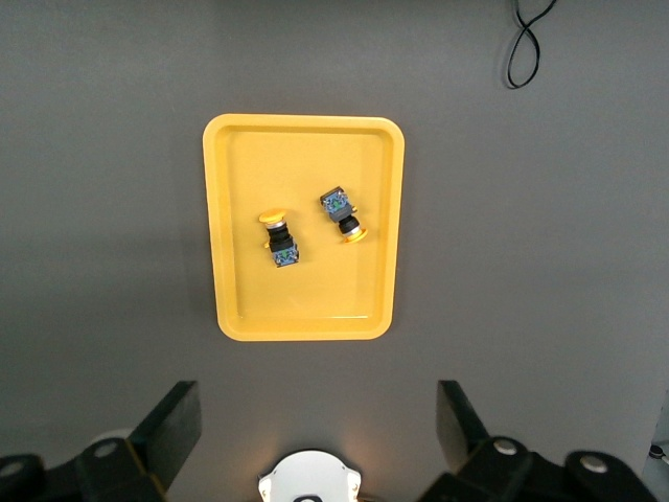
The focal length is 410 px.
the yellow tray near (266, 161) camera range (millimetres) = 566
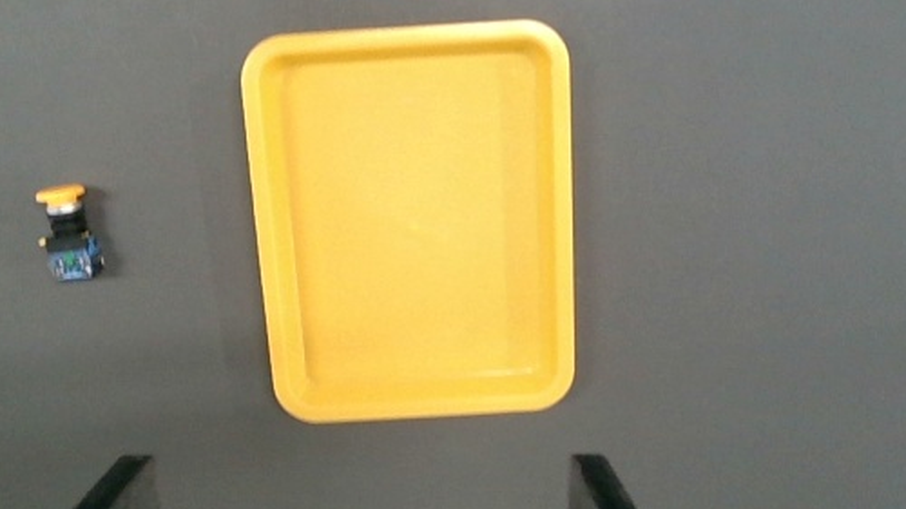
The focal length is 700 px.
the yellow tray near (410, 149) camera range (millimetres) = 605
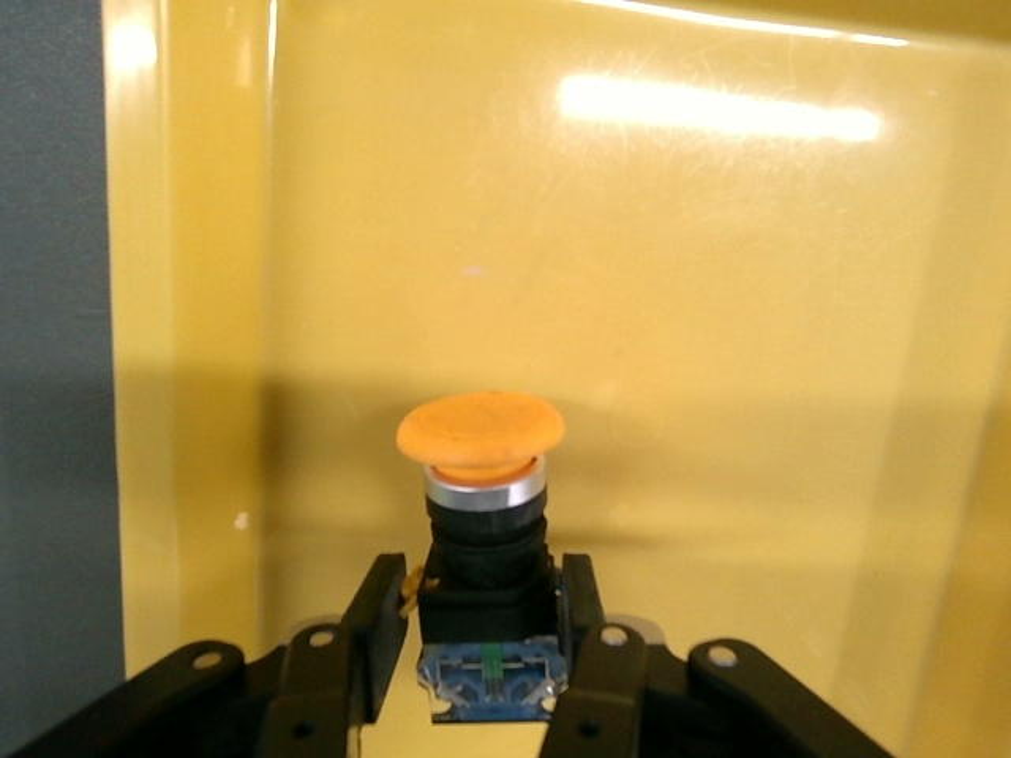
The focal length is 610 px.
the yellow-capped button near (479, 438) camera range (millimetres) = 142
